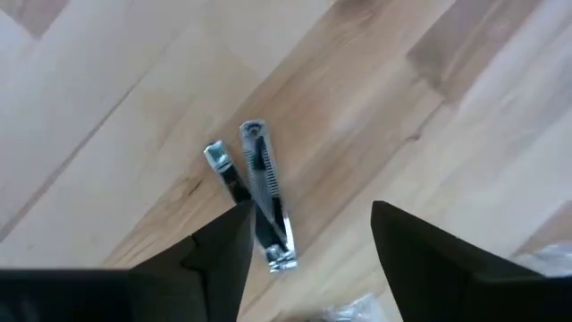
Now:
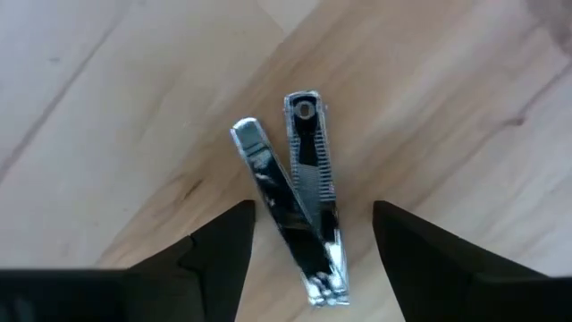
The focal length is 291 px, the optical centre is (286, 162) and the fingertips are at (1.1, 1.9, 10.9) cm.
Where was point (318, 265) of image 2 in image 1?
[272, 240]
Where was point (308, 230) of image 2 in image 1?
[264, 217]
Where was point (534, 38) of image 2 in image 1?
[420, 84]
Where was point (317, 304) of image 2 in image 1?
[273, 268]
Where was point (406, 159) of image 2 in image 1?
[345, 164]
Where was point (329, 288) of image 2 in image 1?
[281, 256]
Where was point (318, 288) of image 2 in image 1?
[273, 257]
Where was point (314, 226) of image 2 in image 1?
[268, 214]
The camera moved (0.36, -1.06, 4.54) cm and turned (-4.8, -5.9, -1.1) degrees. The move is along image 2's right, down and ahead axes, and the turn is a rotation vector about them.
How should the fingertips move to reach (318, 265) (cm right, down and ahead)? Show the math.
Same point in image 1: (272, 240)
Lens distortion: small
Corrected for the turn = (272, 240) rotated by (4.8, 5.9, 1.1) degrees = (301, 214)
Disparity in y = 214 - 265 = -51 px
Pixels from centre = 214 - 162 = 52 px
Depth = (focal length * move down - pixels from centre * move ahead) / disparity = (291 * (-1.06) - 52 * 4.54) / (-51) = (-308.46 - 236.08) / (-51) = -544.54 / (-51) = 10.7 cm
Right of the camera = (x - centre x) * depth / focal length = (318 - 286) * 10.7 / 291 = 1.2 cm
Down from the camera = (y - centre y) * depth / focal length = (265 - 162) * 10.7 / 291 = 3.8 cm
From the fingertips = (right, down, depth) - fingertips = (1.2, 3.8, 10.7) - (1.1, 1.9, 10.9) = (0.1, 1.9, -0.2) cm
Would closing now pinch that exact spot? maybe
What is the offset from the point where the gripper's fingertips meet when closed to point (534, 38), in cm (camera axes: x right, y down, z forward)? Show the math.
Same point in image 1: (420, 84)
Lens distortion: small
Corrected for the turn = (420, 84) rotated by (4.8, 5.9, 1.1) degrees = (465, 55)
Disparity in x = 465 - 534 = -69 px
Pixels from centre = 465 - 286 = 179 px
Depth = (focal length * move right - pixels from centre * move ahead) / disparity = (291 * 0.36 - 179 * 4.54) / (-69) = (104.76 - 812.66) / (-69) = -707.9 / (-69) = 10.3 cm
Right of the camera = (x - centre x) * depth / focal length = (534 - 286) * 10.3 / 291 = 8.8 cm
Down from the camera = (y - centre y) * depth / focal length = (38 - 162) * 10.3 / 291 = -4.4 cm
From the fingertips = (right, down, depth) - fingertips = (8.8, -4.4, 10.3) - (1.1, 1.9, 10.9) = (7.7, -6.3, -0.6) cm
Would closing now pinch that exact spot? no
